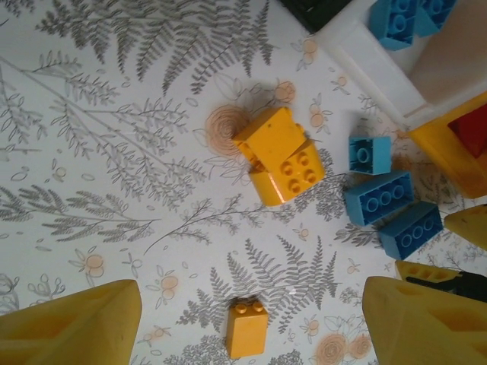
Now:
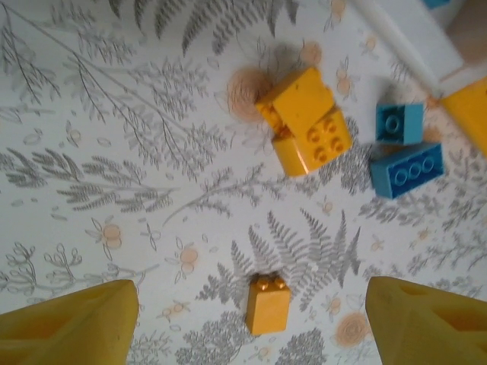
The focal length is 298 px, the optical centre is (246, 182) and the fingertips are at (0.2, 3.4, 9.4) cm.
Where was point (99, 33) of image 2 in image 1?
[84, 78]
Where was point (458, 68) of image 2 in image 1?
[420, 106]
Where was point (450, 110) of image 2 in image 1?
[417, 141]
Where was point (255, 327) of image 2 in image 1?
[233, 350]
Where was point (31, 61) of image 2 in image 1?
[20, 105]
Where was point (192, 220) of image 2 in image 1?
[172, 249]
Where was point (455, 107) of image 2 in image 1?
[421, 139]
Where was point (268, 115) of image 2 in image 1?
[245, 149]
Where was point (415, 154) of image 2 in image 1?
[385, 183]
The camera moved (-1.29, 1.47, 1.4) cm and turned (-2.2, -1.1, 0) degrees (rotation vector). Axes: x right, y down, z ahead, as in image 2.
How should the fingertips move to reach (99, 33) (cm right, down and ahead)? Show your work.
In image 1: (84, 78)
Lens distortion: small
Corrected for the turn = (84, 78) rotated by (2.2, 1.1, 0) degrees = (89, 66)
Parallax in y = 66 − 33 = 33 px
Pixels from centre = 66 − 182 = -116 px
Depth = (focal length × move down − pixels from centre × move ahead) ÷ parallax = (298 × 1.47 − (-116) × 1.4) ÷ 33 = (438.06 − (-162.4)) ÷ 33 = 600.46 ÷ 33 = 18.2 cm
Right of the camera ≈ -9.1 cm
Down from the camera ≈ -9.3 cm
From the fingertips = (right, down, depth) − fingertips = (-9.1, -9.3, 18.2) − (0.2, 3.4, 9.4) = (-9.3, -12.7, 8.8) cm
If I closed now, would that point be between the fingertips? no
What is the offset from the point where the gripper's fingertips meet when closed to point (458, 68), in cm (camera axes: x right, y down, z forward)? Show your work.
In image 1: (420, 106)
Lens distortion: small
Corrected for the turn = (420, 106) rotated by (2.2, 1.1, 0) degrees = (430, 93)
Parallax in x = 430 − 458 = -28 px
Pixels from centre = 430 − 246 = 184 px
Depth = (focal length × move right − pixels from centre × move ahead) ÷ parallax = (298 × (-1.29) − 184 × 1.4) ÷ (-28) = (-384.42 − 257.6) ÷ (-28) = -642.02 ÷ (-28) = 22.9 cm
Right of the camera ≈ 16.6 cm
Down from the camera ≈ -8.9 cm
From the fingertips = (right, down, depth) − fingertips = (16.6, -8.9, 22.9) − (0.2, 3.4, 9.4) = (16.4, -12.3, 13.5) cm
If I closed now, would that point be between the fingertips? no
